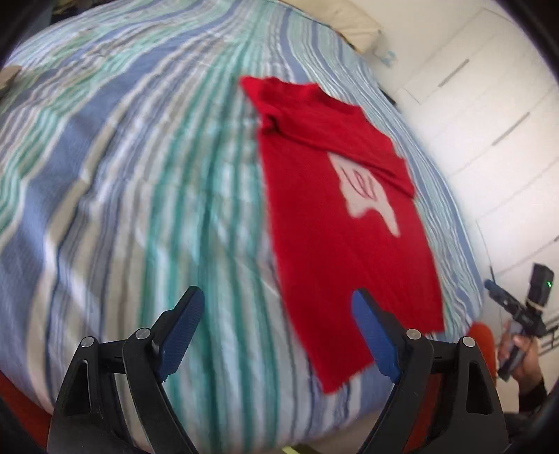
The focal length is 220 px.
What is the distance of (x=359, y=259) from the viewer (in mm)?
240

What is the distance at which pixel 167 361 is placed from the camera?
0.199ft

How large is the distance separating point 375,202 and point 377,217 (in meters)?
0.033

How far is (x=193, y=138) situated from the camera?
7.87 inches

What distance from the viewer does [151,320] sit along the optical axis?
0.115m

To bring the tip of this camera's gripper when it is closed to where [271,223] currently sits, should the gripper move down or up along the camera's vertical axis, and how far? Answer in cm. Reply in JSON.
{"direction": "up", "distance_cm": 4.3}

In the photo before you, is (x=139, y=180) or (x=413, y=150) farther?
(x=413, y=150)

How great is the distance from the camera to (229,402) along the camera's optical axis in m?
0.112

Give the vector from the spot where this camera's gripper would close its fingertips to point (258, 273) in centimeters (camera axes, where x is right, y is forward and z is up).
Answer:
(-1.5, 4.0, 0.1)

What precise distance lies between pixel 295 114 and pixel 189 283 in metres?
0.309

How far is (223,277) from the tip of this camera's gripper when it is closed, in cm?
4.7

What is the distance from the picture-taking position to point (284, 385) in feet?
0.441

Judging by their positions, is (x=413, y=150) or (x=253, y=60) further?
(x=413, y=150)

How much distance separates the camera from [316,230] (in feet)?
0.735

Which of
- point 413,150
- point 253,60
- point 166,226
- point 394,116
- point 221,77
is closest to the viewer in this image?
point 166,226

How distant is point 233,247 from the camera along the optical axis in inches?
6.78

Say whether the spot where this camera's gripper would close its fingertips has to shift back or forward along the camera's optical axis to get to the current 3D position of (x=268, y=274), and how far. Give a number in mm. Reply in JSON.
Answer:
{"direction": "forward", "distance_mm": 45}

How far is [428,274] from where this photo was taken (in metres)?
0.322

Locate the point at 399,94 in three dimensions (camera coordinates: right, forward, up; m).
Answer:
(1.278, 1.649, 1.436)

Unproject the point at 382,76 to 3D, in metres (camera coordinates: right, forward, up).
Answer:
(1.051, 1.555, 1.548)

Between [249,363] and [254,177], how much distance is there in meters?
0.172

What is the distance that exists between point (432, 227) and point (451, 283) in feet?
0.507

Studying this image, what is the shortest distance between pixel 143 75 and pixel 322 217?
0.327 meters

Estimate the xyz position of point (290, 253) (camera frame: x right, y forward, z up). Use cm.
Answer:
(1.2, 19.4, -2.0)

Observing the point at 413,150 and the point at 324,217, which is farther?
the point at 413,150

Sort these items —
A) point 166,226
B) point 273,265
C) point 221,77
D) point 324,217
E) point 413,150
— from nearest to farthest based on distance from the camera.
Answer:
point 166,226
point 273,265
point 324,217
point 221,77
point 413,150

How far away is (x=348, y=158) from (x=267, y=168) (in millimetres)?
182
